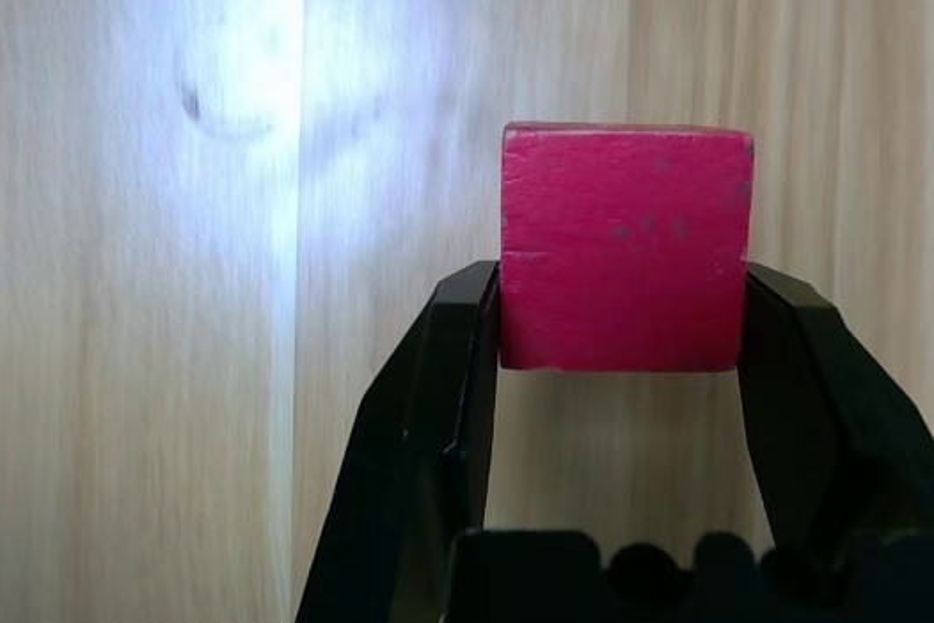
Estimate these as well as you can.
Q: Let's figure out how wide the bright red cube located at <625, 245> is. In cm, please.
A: 4.0cm.
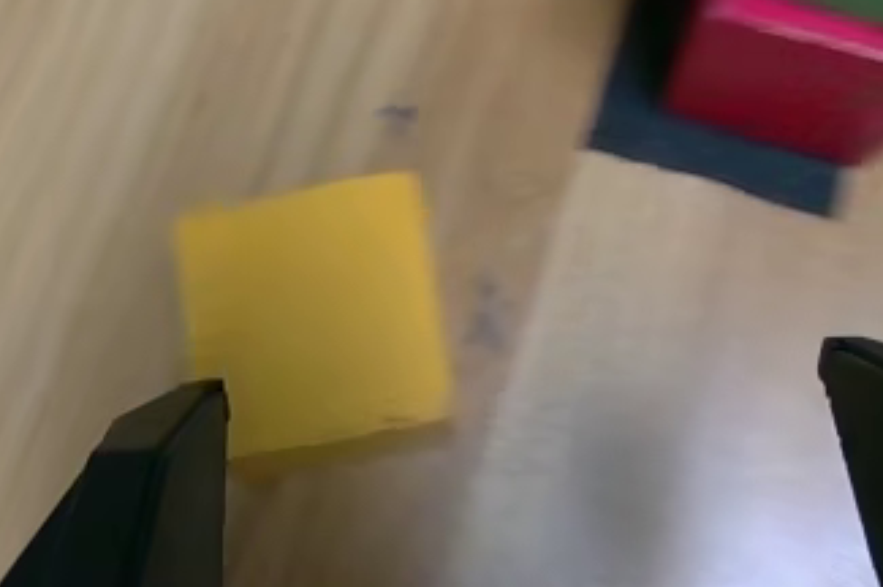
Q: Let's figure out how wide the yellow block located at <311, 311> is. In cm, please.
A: 3.8cm.
